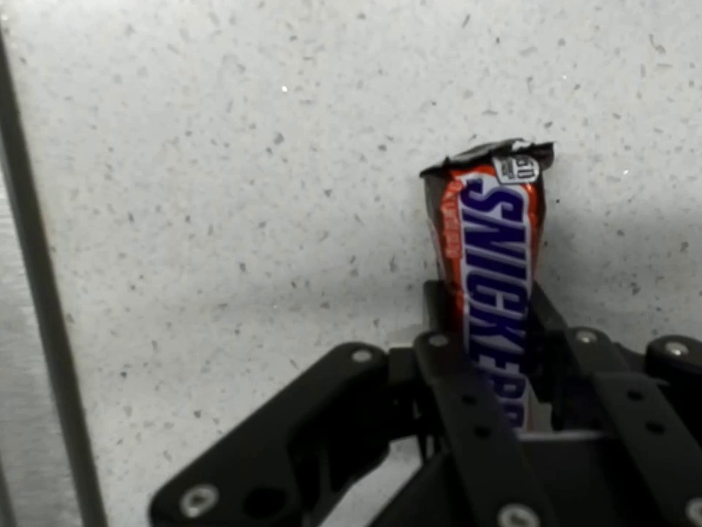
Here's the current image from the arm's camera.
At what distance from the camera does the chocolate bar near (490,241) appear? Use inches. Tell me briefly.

The chocolate bar near (490,241) sits 5.5in from the camera.

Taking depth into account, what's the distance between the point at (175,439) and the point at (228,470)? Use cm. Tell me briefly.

The real-world distance between the point at (175,439) and the point at (228,470) is approximately 11.0cm.

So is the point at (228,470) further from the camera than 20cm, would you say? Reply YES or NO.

NO

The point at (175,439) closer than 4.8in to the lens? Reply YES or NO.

NO

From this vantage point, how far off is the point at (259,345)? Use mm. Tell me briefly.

The point at (259,345) is at a depth of 178mm.

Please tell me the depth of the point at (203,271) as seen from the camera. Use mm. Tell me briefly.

The point at (203,271) sits 172mm from the camera.

